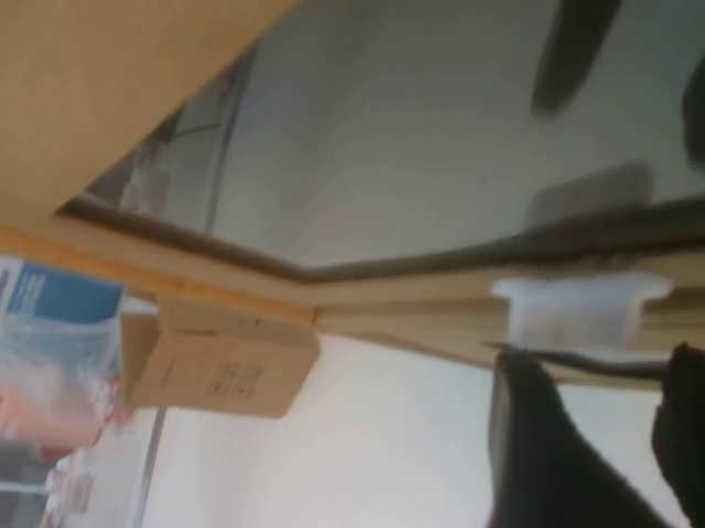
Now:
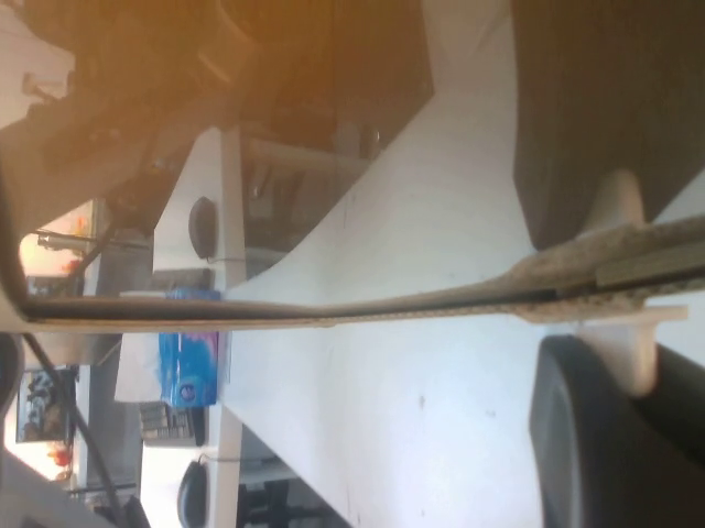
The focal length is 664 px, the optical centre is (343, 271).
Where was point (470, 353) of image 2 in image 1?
out of view
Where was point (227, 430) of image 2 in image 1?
out of view
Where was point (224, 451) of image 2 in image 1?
out of view
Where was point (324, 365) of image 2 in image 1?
out of view
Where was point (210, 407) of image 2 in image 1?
out of view
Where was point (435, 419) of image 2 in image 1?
out of view
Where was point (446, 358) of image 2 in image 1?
out of view
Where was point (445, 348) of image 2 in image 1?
out of view
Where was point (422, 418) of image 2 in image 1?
out of view
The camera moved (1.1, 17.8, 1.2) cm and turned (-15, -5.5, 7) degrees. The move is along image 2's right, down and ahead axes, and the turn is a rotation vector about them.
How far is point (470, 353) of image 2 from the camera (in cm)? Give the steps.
Same point in image 1: out of view, so can't triangulate
Depth ≈ 41.4 cm
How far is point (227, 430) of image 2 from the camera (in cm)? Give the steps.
Same point in image 1: out of view, so can't triangulate
Depth ≈ 88.1 cm
